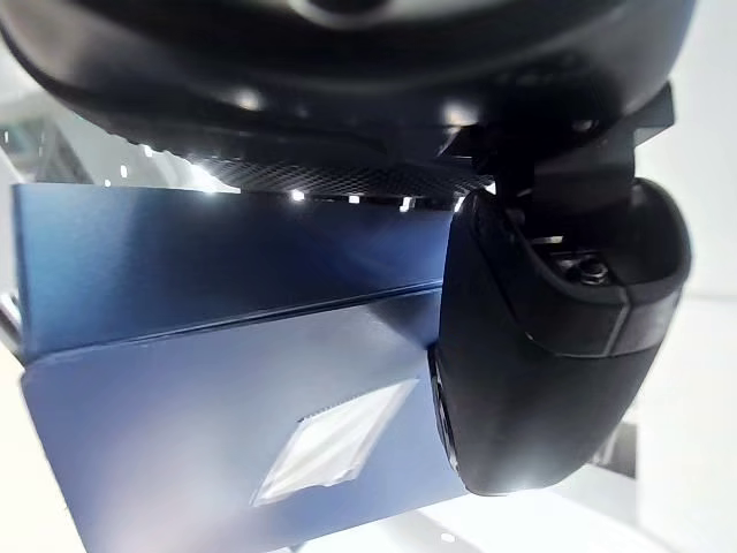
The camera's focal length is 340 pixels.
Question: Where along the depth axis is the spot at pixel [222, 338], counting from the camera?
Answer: About 7.8 centimeters.

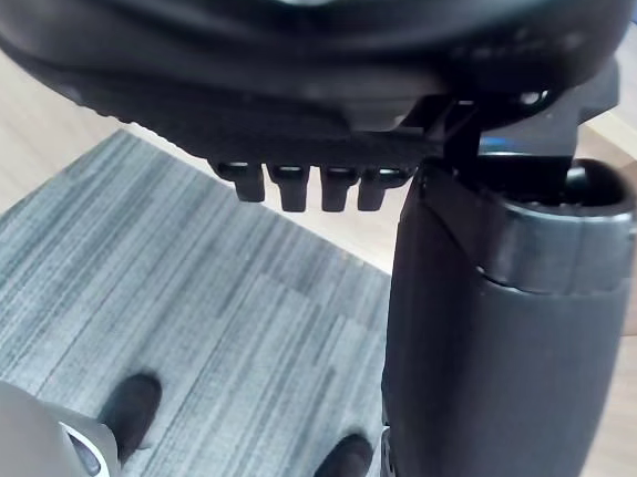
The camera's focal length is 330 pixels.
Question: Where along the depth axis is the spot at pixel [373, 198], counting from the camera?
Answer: About 14.8 centimeters.

